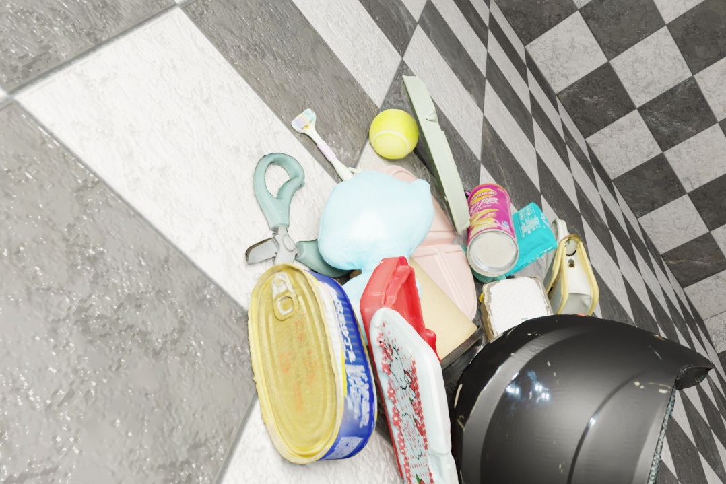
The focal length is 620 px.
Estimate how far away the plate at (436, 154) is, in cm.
84.6
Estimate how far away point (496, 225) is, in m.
0.88
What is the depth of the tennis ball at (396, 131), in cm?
81.7
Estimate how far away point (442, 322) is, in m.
0.57
